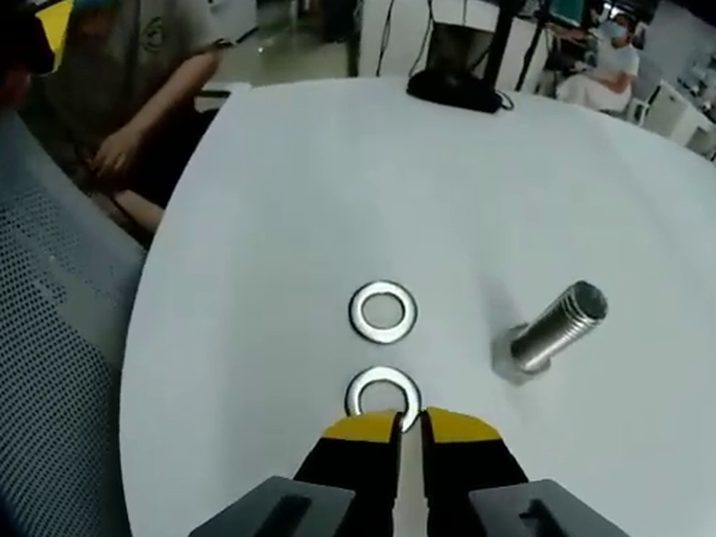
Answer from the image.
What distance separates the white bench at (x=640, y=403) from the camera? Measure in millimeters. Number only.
116

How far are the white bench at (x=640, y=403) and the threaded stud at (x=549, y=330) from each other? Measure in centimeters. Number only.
11.7

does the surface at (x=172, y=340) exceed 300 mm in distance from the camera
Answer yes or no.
no

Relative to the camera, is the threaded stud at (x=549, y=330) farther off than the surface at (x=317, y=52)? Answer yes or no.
no

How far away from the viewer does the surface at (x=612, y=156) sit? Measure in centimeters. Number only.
27.7

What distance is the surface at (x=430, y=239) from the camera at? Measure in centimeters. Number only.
19.1

